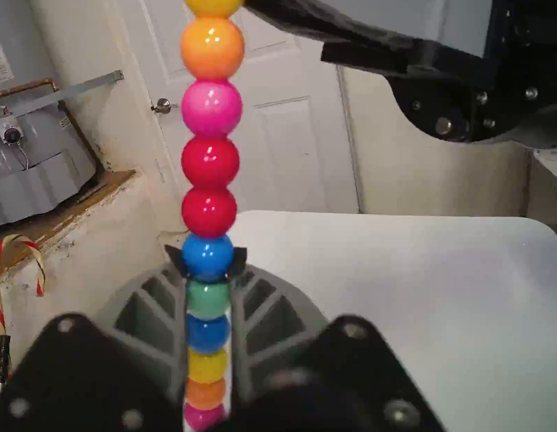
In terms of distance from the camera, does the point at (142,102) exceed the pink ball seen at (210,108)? Yes
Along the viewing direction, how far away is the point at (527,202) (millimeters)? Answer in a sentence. The depth of the point at (527,202) is 1196 millimeters.
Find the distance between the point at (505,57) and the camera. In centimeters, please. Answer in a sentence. Measured from the camera, the point at (505,57) is 11 centimeters away.
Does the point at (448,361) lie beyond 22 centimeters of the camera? Yes
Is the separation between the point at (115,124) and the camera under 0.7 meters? No
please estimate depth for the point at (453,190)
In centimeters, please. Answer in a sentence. The range from the camera to the point at (453,190) is 126 centimeters.
